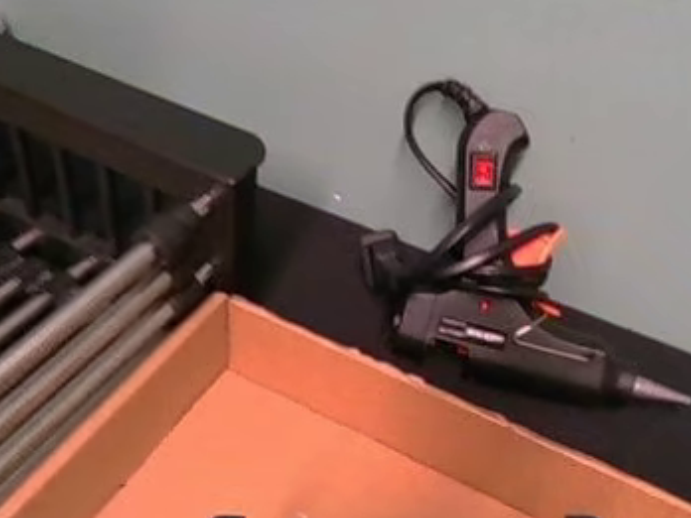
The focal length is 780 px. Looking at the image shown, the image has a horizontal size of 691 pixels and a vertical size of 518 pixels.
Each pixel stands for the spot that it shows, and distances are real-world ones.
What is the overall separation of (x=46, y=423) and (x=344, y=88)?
7.83 inches

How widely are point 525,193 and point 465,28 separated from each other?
7.6 centimetres

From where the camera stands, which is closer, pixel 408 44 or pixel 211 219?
pixel 211 219

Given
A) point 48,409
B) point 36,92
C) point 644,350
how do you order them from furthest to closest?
point 644,350 → point 36,92 → point 48,409

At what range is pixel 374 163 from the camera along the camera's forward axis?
1.232 ft

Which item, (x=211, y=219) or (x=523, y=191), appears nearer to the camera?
(x=211, y=219)

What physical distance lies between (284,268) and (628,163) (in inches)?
6.31

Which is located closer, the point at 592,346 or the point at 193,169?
the point at 193,169

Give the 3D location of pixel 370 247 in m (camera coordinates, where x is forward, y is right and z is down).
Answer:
(0.352, 0.011, -0.005)

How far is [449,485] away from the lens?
28.5 centimetres

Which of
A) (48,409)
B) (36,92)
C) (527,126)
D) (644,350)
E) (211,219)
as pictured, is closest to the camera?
(48,409)

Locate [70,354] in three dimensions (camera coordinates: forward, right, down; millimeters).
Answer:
(237, -82, 29)

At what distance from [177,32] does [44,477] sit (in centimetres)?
23.7

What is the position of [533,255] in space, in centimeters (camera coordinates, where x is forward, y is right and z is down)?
(31.2, 7.5, -0.1)

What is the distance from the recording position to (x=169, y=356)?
269 mm

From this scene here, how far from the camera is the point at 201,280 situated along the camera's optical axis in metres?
0.289

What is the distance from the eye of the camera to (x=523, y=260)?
12.25 inches

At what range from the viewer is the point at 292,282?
365 mm

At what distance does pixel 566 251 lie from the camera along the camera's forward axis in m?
0.350

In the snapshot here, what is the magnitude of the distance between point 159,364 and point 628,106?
0.652ft

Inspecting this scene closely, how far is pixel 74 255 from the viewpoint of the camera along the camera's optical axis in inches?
13.47

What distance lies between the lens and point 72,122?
0.295 metres

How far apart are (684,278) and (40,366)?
0.256 meters
